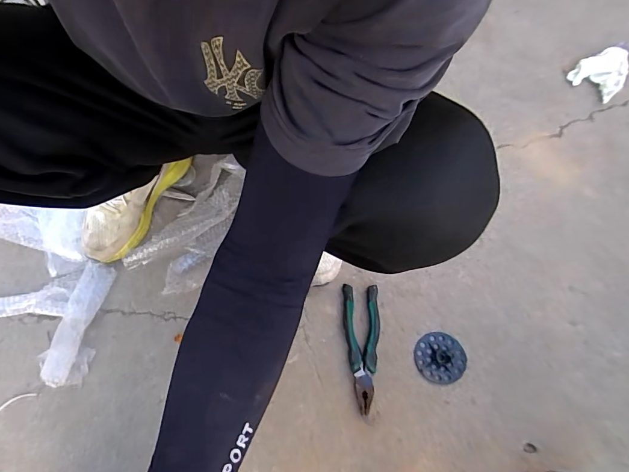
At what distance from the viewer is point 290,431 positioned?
56.0 centimetres

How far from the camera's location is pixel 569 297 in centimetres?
64.1

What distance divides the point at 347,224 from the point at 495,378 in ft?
1.552

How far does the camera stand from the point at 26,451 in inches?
20.73

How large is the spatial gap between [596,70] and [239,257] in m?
0.792

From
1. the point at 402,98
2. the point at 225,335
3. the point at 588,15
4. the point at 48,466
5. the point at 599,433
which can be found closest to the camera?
the point at 402,98

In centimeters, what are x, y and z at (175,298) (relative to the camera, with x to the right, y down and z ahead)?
(-23.8, 10.6, 61.4)

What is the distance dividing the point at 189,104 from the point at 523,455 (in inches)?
25.48

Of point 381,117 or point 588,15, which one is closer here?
point 381,117

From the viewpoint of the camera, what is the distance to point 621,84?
2.255 feet

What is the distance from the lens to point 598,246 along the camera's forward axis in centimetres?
68.8

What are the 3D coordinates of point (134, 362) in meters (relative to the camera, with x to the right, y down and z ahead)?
(-0.294, 0.206, 0.581)

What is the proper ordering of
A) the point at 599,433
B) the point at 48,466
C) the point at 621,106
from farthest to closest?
the point at 621,106
the point at 599,433
the point at 48,466

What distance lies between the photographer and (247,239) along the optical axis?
27.2 centimetres

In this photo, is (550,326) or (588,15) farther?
(588,15)

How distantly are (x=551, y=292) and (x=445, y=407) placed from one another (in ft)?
0.847

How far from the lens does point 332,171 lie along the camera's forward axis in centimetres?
23.1

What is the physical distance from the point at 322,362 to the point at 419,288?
0.204 metres

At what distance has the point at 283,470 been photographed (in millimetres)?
542

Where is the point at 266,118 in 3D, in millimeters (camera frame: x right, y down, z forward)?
(-34, -80, 251)

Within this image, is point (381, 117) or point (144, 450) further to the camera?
point (144, 450)

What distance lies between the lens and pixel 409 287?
643 mm

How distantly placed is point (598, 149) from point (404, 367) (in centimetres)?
52.2
